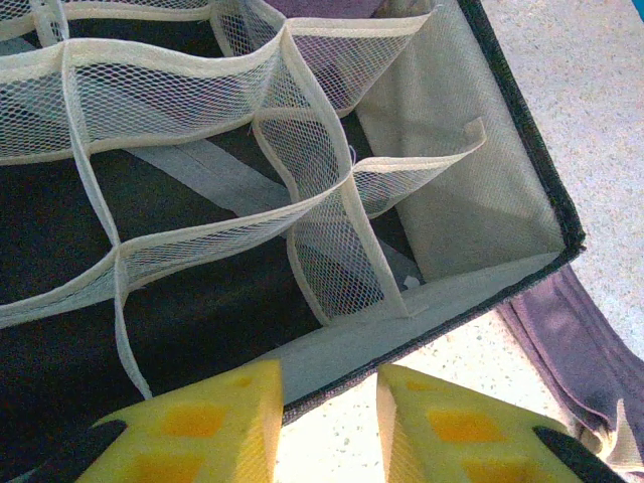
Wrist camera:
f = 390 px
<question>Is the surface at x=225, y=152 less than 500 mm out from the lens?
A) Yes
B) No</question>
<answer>A) Yes</answer>
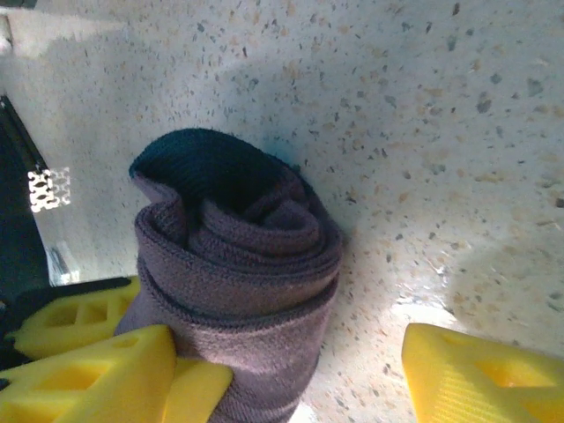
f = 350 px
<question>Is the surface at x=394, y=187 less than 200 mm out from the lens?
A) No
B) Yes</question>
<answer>B) Yes</answer>
